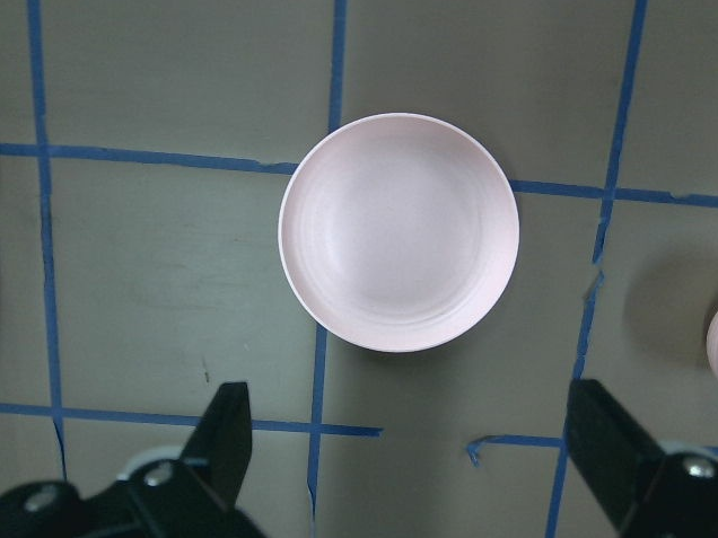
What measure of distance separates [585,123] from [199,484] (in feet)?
1.432

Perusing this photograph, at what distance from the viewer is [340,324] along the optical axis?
0.454 metres

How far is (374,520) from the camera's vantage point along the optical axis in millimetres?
520

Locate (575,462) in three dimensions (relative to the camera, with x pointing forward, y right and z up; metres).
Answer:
(0.140, 0.058, -0.052)

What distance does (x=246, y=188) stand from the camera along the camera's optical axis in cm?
44.9

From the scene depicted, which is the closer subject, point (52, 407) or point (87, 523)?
point (87, 523)

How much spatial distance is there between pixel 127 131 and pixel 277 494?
0.358m

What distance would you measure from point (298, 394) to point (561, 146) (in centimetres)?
32.0

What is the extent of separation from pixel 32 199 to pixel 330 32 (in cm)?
28.6

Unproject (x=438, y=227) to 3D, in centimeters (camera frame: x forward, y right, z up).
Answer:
(45.3, 6.8, 3.6)

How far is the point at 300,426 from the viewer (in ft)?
1.634

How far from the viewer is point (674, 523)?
0.079 metres

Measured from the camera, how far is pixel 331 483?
20.10 inches

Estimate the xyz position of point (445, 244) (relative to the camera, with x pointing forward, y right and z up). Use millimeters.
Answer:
(457, 75, 22)

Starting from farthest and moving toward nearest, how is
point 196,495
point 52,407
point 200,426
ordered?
point 52,407
point 200,426
point 196,495

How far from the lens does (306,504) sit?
51.6cm

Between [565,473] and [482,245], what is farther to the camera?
[565,473]

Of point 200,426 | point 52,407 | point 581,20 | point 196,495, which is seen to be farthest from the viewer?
point 52,407

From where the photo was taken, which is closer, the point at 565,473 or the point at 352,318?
the point at 352,318

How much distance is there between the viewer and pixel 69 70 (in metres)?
0.428

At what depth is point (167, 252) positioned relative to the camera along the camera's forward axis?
1.510 ft

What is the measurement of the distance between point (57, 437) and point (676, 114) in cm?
62.3

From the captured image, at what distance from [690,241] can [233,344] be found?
41.9 centimetres
